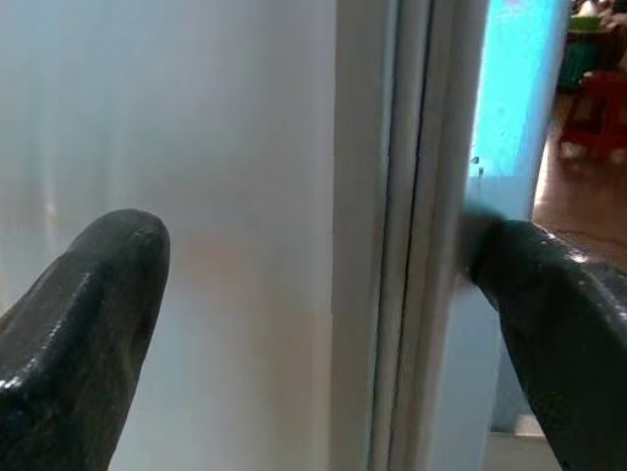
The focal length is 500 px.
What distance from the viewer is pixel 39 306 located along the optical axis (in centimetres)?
6.2

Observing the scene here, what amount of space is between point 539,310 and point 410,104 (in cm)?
4.0

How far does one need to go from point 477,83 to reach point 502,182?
25mm

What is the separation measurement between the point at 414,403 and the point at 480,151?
0.199 ft

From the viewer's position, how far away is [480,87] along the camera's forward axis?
0.096m

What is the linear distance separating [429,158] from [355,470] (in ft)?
0.292

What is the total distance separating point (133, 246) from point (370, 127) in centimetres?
4.6

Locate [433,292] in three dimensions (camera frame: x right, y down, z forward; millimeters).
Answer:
(26, 12, 111)

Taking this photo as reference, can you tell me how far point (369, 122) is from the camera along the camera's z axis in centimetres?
8.7

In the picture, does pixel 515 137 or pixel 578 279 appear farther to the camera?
pixel 515 137

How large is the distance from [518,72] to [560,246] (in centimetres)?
3.7

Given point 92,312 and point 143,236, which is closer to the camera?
point 92,312

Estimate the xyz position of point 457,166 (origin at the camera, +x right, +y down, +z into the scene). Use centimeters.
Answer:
(2.7, -1.3, 9.4)

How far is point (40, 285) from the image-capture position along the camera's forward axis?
0.067 m

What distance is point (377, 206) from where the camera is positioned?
0.092 metres

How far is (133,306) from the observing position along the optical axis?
0.245ft

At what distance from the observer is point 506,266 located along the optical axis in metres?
0.093

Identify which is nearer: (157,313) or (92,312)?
(92,312)

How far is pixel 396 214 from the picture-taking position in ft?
0.307

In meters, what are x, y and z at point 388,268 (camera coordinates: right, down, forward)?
(0.015, 0.007, 0.101)

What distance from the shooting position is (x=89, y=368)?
0.205 feet
